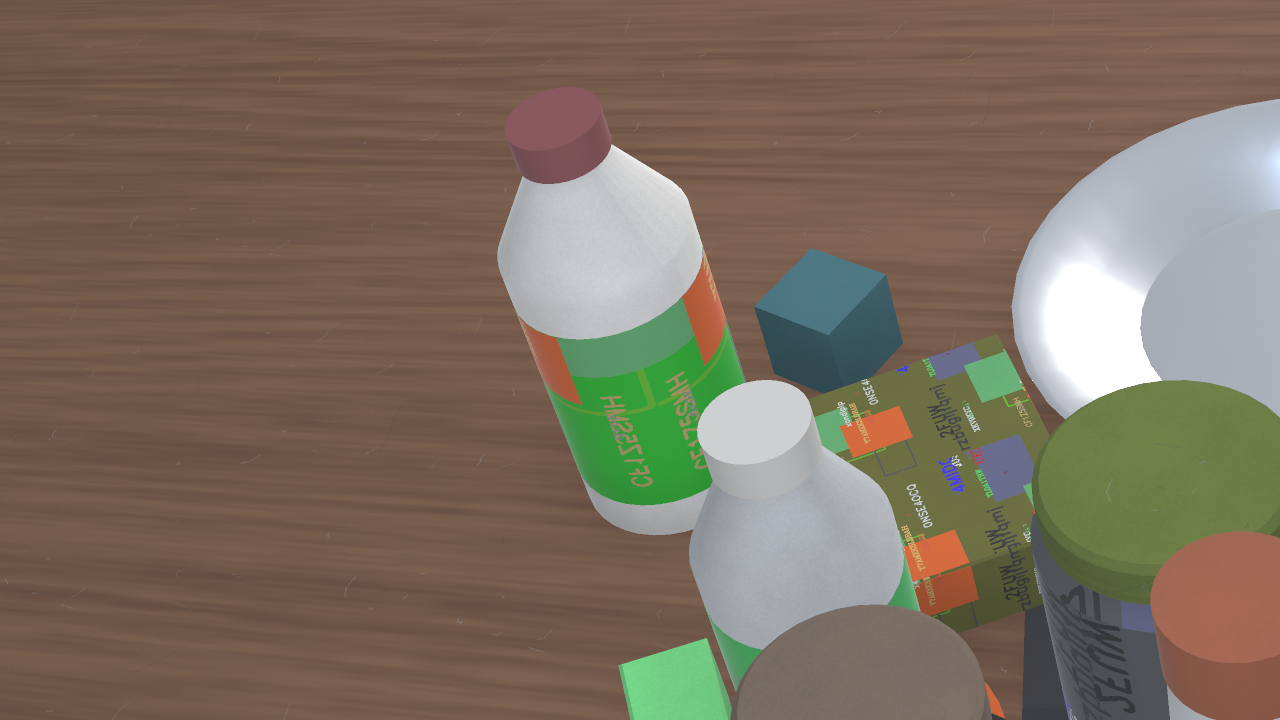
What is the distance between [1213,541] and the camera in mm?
426

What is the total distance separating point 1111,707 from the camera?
0.61 meters

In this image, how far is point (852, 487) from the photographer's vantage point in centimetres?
62.1

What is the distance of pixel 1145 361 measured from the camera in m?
0.78

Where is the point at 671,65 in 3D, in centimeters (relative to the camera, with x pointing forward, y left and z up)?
(98.2, -1.3, 12.2)

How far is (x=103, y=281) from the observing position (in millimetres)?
975

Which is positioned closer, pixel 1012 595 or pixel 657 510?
pixel 1012 595

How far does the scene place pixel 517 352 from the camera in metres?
0.88

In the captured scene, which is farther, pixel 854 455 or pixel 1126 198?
pixel 1126 198

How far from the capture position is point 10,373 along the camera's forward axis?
3.104 ft

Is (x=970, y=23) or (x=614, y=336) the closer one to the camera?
(x=614, y=336)

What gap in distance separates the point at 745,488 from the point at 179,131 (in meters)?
0.51

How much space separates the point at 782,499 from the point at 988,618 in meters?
0.14

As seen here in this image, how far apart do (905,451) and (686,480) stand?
7.5 centimetres

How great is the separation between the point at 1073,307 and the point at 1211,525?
0.749ft

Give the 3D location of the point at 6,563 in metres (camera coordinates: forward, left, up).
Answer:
(0.864, 0.231, -0.074)

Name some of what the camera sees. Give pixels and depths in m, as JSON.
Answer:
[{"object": "bottle", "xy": [785, 524], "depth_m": 0.609}]

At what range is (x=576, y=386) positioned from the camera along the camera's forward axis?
2.456ft
